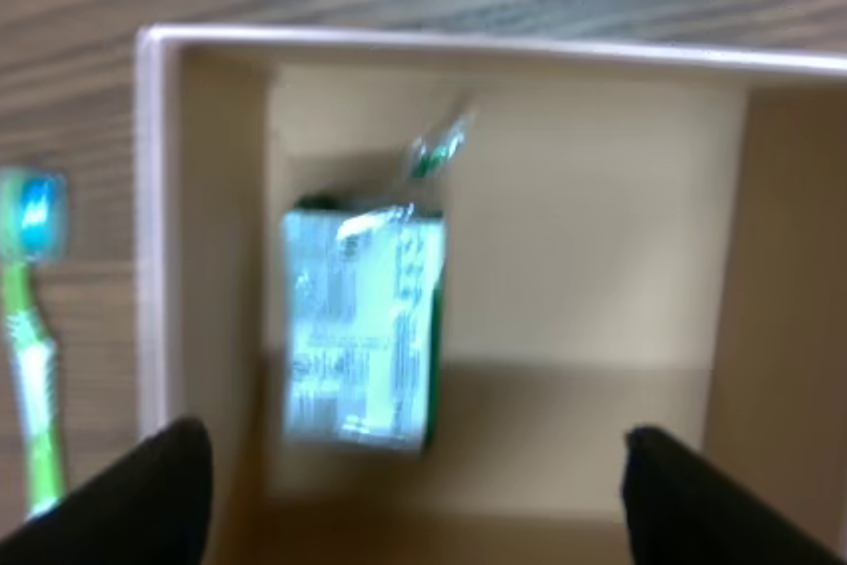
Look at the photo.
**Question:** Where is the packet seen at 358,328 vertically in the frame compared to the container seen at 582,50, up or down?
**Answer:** down

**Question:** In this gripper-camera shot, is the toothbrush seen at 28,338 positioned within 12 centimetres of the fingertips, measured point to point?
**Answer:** no

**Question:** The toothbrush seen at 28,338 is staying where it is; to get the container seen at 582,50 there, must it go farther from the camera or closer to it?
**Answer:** farther

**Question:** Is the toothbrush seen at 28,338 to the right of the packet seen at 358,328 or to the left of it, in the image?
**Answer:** left

